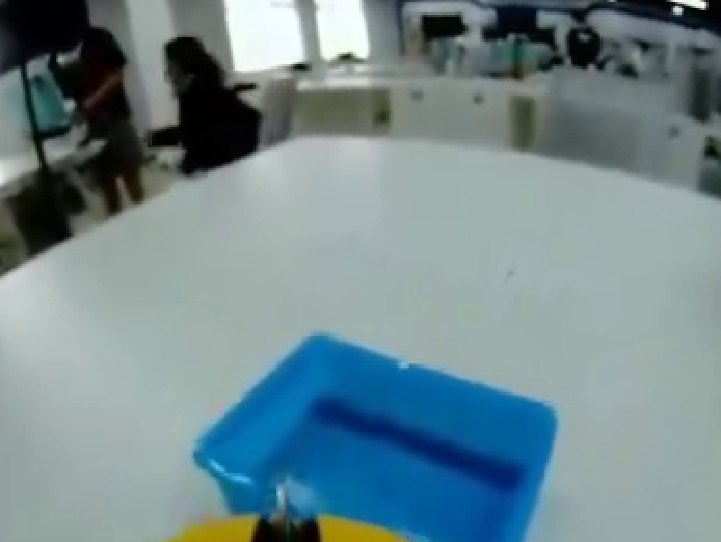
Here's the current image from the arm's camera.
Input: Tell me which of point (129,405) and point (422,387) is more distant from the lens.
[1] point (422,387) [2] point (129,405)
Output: [2]
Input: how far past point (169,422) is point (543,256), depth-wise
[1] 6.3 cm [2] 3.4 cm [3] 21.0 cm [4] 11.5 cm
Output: [3]
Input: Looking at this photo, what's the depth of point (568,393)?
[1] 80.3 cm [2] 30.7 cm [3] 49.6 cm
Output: [2]
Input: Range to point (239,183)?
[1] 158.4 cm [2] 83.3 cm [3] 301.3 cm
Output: [2]
